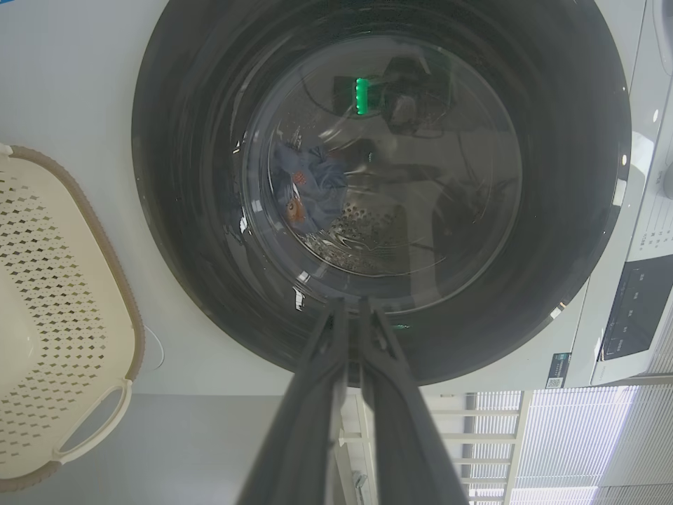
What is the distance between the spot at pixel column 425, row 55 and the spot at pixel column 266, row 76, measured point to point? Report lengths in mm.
168 millimeters
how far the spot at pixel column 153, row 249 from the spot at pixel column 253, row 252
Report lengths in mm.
133 millimeters
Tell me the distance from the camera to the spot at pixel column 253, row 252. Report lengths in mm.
438 millimeters
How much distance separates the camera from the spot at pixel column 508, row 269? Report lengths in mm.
378 millimeters
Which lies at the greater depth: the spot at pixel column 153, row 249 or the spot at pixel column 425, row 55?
the spot at pixel column 153, row 249
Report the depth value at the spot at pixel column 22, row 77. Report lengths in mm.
403 millimeters
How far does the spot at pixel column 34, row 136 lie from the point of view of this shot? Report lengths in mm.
423 millimeters
